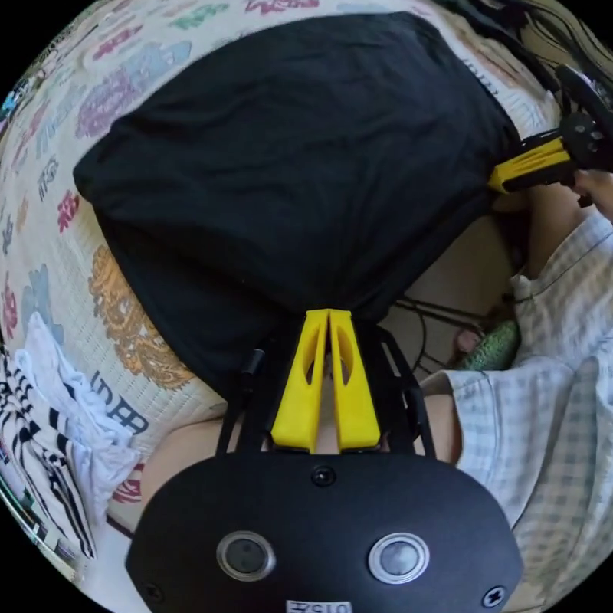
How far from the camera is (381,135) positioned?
0.149 m

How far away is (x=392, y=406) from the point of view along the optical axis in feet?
0.217

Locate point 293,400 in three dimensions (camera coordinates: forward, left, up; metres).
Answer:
(0.073, 0.005, -0.033)

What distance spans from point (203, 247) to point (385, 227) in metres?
0.152

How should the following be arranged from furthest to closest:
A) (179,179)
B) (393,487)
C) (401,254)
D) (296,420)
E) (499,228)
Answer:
1. (499,228)
2. (401,254)
3. (179,179)
4. (296,420)
5. (393,487)

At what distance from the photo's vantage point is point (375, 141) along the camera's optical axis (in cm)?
15.1

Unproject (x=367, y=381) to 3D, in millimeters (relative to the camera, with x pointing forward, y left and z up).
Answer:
(77, -23, -29)

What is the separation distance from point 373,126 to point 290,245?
0.136 meters

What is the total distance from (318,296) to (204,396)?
0.507 feet

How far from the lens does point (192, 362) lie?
17.8 cm

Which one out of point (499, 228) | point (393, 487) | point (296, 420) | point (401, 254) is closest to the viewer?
point (393, 487)

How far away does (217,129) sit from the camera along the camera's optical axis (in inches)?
5.56

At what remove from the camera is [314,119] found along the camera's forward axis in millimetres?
144

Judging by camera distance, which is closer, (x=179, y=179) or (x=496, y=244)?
(x=179, y=179)

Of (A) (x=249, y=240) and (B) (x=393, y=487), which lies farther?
(A) (x=249, y=240)

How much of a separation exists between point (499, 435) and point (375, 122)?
323 mm

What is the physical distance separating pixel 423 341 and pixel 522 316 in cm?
61.2

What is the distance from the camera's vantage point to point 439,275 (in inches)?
30.29

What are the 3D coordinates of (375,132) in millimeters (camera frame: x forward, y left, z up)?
(148, -57, 157)

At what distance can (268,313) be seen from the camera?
0.596ft

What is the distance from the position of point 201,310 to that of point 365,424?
161mm

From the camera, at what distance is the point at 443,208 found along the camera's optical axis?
179 mm

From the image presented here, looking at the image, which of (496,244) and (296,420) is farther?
(496,244)
